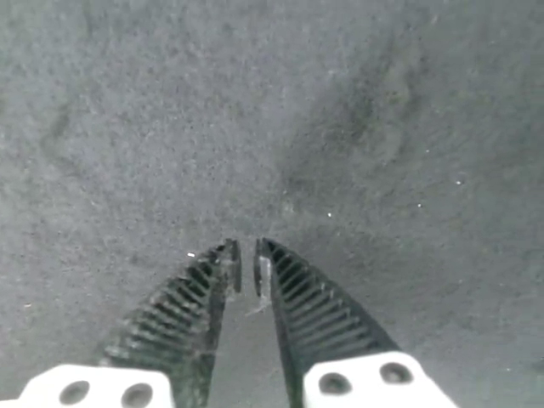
- Which one is farther, camera-wise: the point at (376, 16) or the point at (28, 253)?
- The point at (28, 253).
- How far into the scene is the point at (439, 83), counting from the camera? Use centimeters.
- 11.9 cm.
- In three-dimensional space, how far apart are the point at (90, 166) and the point at (123, 40)? Use centimeters.
- 4.5 cm.
